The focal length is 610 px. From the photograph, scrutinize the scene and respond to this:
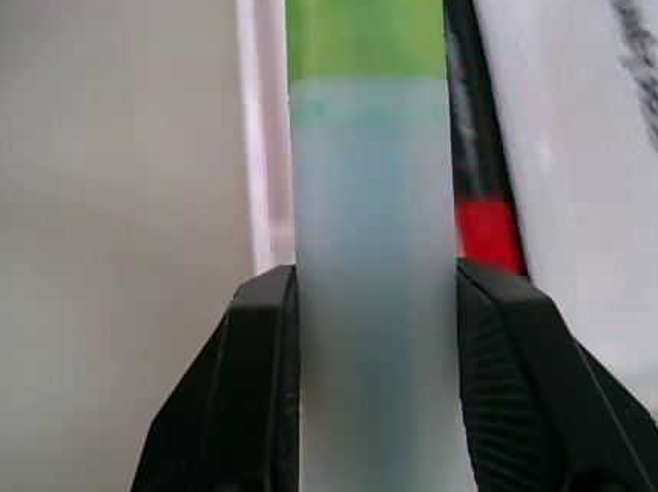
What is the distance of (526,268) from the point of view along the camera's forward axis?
8.27 inches

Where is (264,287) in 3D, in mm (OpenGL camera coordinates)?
(-9, -6, -87)

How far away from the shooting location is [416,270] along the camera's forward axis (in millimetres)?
89

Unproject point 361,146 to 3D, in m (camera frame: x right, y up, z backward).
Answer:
(0.005, 0.015, -0.090)

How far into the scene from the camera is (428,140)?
92mm

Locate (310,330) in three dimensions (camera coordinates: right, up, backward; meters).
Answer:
(-0.003, -0.013, -0.091)

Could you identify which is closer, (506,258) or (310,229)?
(310,229)

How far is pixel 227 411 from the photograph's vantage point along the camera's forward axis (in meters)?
0.064

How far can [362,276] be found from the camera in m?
0.089

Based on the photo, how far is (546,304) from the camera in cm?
7.6

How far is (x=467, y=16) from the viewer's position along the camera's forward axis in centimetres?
22.7

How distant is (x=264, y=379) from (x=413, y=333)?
30 millimetres

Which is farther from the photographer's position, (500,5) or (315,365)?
(500,5)

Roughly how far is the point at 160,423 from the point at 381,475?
0.131ft

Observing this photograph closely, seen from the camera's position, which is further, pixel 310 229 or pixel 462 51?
pixel 462 51

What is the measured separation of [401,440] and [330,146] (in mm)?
45

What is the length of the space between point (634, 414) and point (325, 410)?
0.140 feet

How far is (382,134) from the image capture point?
0.090m

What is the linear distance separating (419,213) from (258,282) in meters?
0.026

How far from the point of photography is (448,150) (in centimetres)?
9.4
